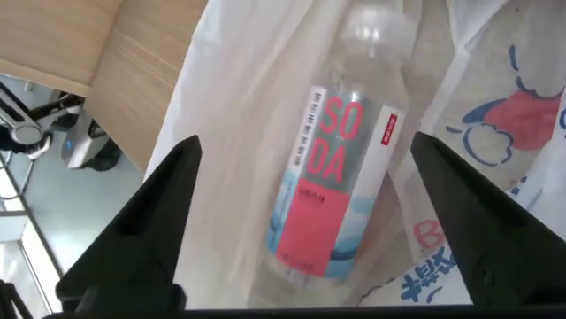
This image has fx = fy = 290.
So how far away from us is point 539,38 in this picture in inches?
about 6.7 in
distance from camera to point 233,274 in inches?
about 7.7 in
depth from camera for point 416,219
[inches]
about 7.3 in
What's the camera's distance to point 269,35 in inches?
about 6.8 in
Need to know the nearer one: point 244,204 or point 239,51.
point 239,51
